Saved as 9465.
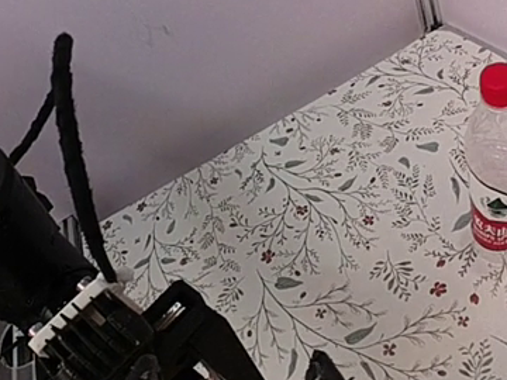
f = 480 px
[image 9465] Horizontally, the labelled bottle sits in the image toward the right.
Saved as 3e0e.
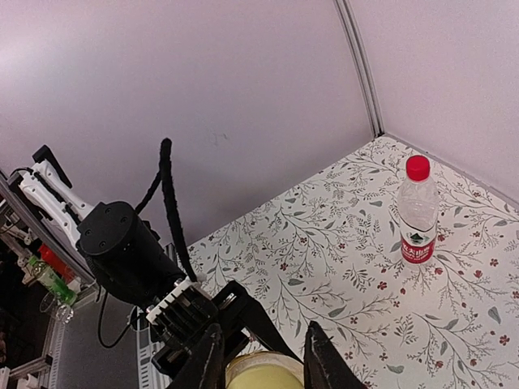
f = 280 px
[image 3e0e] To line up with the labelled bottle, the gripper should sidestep right.
